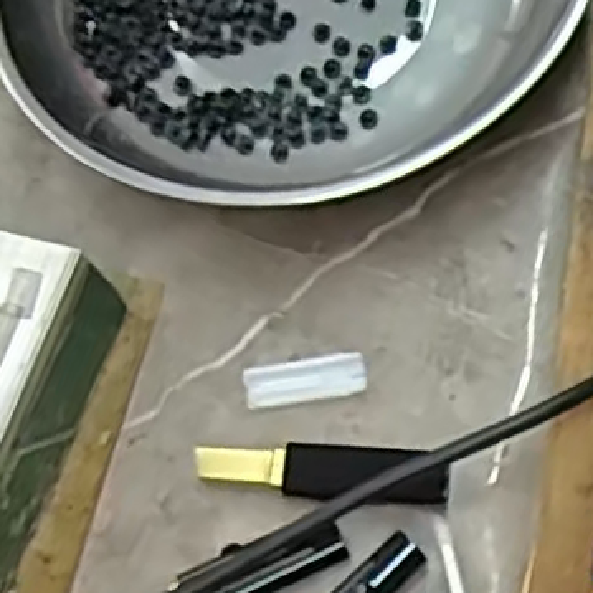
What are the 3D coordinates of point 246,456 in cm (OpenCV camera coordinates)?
(-1.6, 5.3, 35.6)

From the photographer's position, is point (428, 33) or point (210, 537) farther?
point (428, 33)

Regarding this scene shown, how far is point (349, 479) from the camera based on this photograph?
13.71 inches

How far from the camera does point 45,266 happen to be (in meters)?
0.355

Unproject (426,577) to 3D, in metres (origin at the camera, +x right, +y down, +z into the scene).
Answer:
(0.041, 0.089, 0.335)

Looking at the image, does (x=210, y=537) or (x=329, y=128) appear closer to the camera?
(x=210, y=537)

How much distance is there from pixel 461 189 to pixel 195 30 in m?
0.129

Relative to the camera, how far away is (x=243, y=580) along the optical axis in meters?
0.334

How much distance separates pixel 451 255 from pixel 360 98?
7.6 centimetres

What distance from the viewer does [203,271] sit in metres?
0.400

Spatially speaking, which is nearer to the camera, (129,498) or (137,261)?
(129,498)

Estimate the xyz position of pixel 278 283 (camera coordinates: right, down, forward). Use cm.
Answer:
(-0.7, -0.5, 39.3)

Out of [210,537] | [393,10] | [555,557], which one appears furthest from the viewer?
[393,10]

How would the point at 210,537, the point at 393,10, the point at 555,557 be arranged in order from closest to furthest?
the point at 555,557 < the point at 210,537 < the point at 393,10

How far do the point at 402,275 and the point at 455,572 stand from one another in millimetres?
109

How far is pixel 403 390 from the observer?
36.7 centimetres

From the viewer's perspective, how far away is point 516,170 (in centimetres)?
39.7

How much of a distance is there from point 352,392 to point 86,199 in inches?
5.27

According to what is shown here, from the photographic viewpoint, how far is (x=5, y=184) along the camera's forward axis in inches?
16.94

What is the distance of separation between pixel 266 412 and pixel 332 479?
37mm

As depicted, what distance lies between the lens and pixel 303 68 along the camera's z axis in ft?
1.396

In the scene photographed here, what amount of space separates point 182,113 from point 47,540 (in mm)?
172

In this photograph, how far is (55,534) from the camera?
1.196ft
